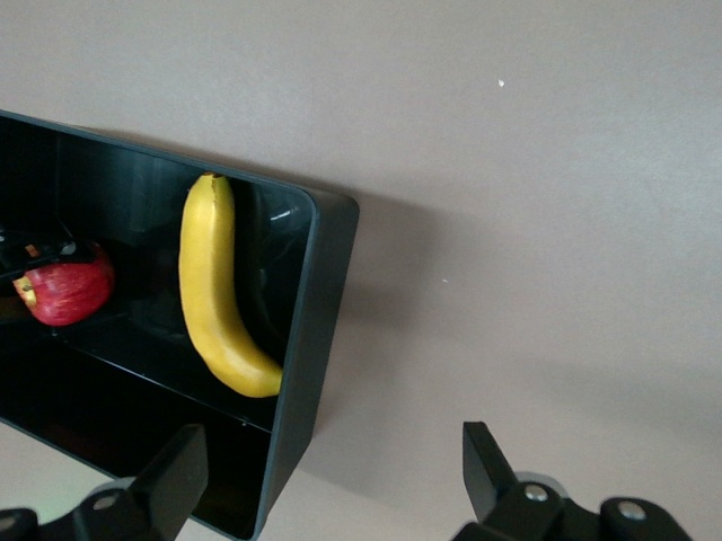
From the banana, is the gripper toward the right or left edge of the image?
=> right
To get to the banana in this view, which way must the box at (102, 388) slide, left or right?
=> right
Would advancing the gripper 10 cm along its pointing direction carry the fingertips beyond the point level with the banana? (Y/N)
=> N
quick one: does the apple move right or left to get to the banana?
=> right
